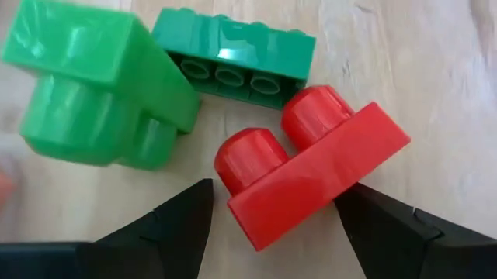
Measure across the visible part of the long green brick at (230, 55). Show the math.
Real size ≈ 3.2 cm
Edge pixels: (222, 95), (237, 22)
Apparent size = sqrt((237 - 222)^2 + (95 - 22)^2) = 75 px
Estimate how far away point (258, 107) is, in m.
0.120
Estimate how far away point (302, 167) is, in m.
0.078
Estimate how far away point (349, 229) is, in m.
0.094
